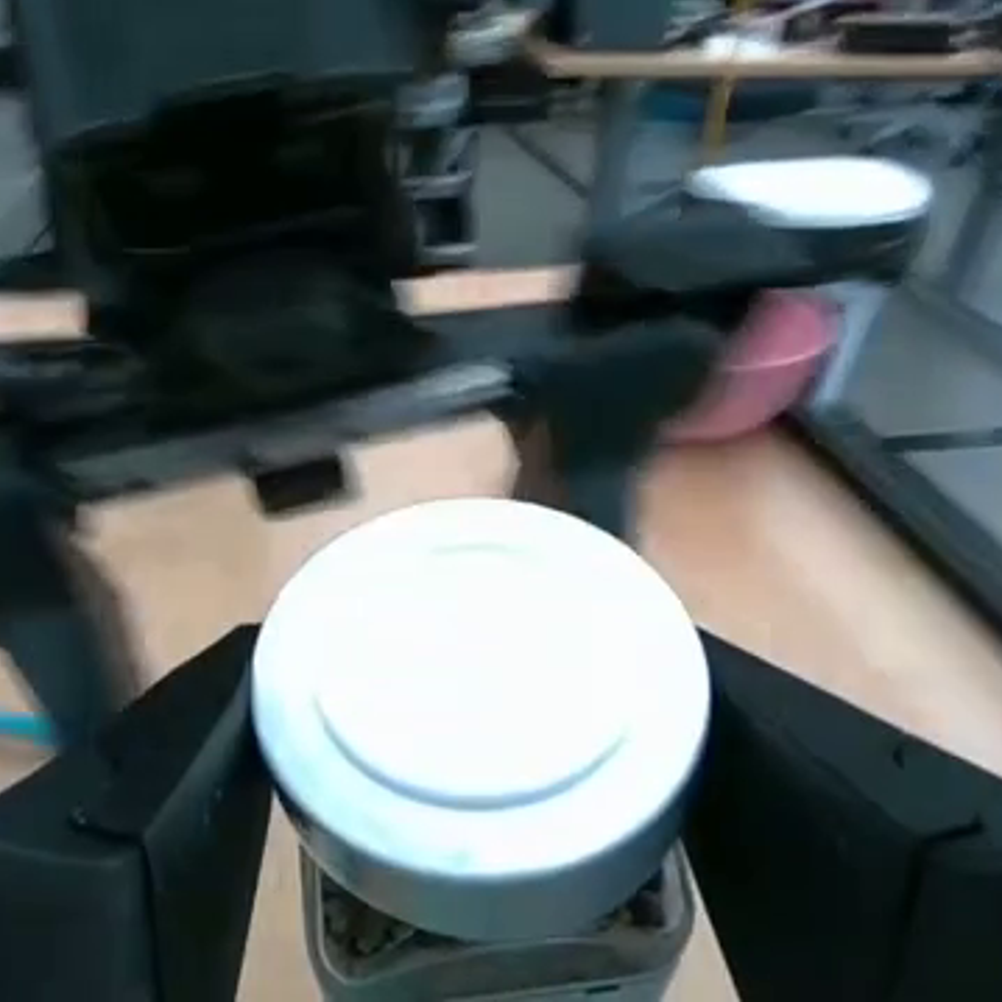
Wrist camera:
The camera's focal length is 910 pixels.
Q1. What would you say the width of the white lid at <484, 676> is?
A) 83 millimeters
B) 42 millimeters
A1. B) 42 millimeters

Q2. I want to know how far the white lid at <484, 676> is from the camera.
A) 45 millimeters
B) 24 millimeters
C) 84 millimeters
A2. C) 84 millimeters

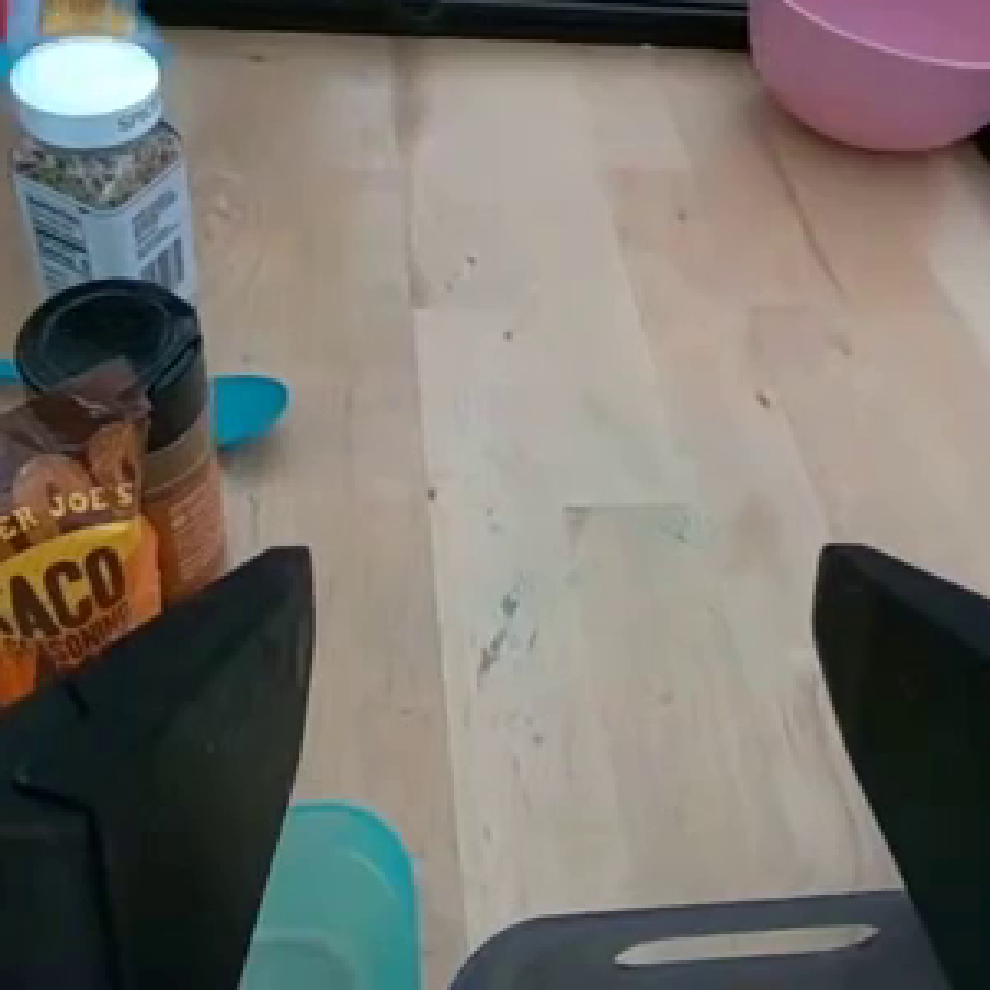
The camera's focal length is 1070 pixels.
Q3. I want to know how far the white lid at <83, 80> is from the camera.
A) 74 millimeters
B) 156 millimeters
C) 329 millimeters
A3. C) 329 millimeters

